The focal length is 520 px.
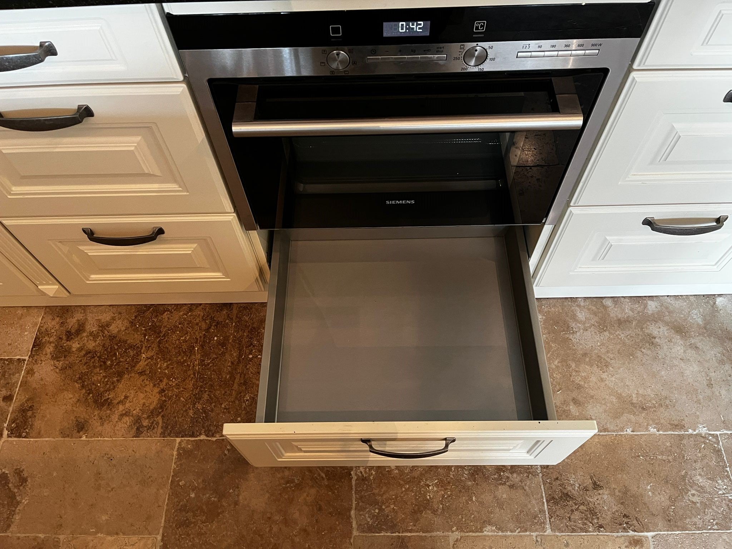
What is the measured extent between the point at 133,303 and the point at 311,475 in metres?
0.68

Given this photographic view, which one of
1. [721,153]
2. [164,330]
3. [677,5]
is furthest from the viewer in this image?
[164,330]

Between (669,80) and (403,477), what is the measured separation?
0.94m

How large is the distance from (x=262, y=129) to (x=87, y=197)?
1.44 ft

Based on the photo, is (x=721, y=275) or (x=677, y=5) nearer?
(x=677, y=5)

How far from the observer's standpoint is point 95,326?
1412 mm

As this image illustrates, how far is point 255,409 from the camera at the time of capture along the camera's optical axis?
128 cm

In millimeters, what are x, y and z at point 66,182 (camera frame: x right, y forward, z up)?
(-564, 979, 173)

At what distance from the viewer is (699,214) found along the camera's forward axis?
1.07 m

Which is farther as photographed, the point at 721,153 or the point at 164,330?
the point at 164,330

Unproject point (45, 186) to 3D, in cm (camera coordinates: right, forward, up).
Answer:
(-61, 99, 17)

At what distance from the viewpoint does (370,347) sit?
43.1 inches

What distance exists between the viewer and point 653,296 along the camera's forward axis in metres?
1.43

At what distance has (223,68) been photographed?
77cm

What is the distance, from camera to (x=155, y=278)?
1287 millimetres

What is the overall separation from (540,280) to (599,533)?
0.58 meters

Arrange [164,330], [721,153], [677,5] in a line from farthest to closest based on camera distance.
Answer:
[164,330]
[721,153]
[677,5]

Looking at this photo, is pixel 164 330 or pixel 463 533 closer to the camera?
pixel 463 533

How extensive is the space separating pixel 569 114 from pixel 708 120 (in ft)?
0.91

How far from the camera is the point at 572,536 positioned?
3.69 feet

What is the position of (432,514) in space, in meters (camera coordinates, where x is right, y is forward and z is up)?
(0.15, 1.15, -0.53)

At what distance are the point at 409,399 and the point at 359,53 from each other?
65cm

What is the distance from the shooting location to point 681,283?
136cm
